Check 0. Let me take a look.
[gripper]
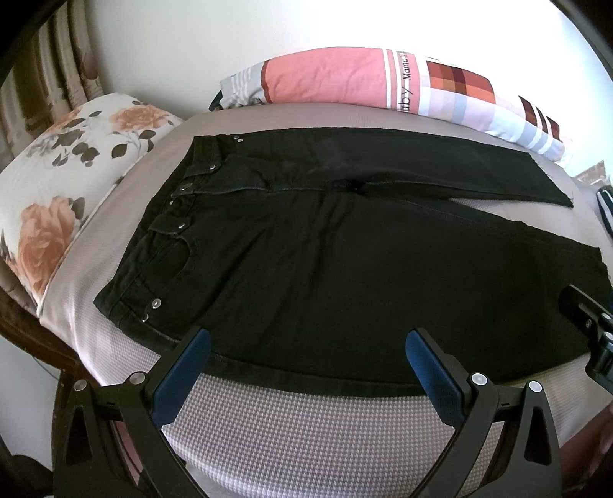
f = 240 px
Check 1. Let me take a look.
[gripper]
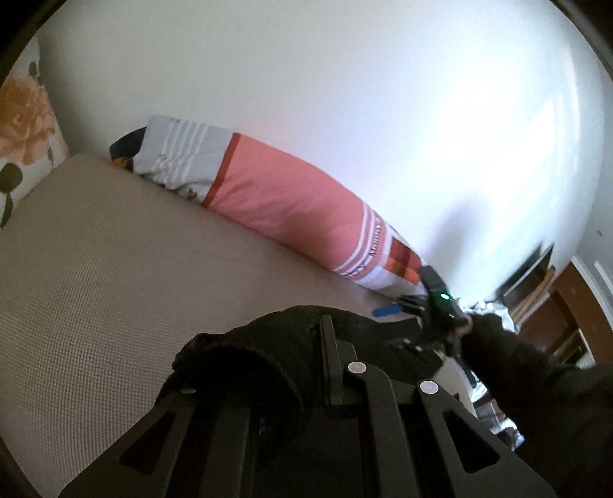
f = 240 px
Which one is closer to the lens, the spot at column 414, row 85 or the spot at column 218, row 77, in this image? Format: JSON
{"estimate": "spot at column 218, row 77"}
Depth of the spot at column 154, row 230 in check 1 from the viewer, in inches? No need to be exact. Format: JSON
{"estimate_in": 10}
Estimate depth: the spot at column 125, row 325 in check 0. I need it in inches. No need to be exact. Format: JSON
{"estimate_in": 6}
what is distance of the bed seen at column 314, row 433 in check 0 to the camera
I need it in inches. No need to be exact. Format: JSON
{"estimate_in": 5}
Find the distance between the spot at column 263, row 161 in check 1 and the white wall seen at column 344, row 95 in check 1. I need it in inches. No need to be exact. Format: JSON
{"estimate_in": 8}
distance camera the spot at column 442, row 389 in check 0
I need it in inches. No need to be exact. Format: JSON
{"estimate_in": 3}
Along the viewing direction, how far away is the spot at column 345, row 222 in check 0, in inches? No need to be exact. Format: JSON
{"estimate_in": 9}
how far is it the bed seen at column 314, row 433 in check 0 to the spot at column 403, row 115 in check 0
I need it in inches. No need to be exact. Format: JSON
{"estimate_in": 22}
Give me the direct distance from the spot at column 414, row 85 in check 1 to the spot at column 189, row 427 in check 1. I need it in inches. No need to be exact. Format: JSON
{"estimate_in": 22}
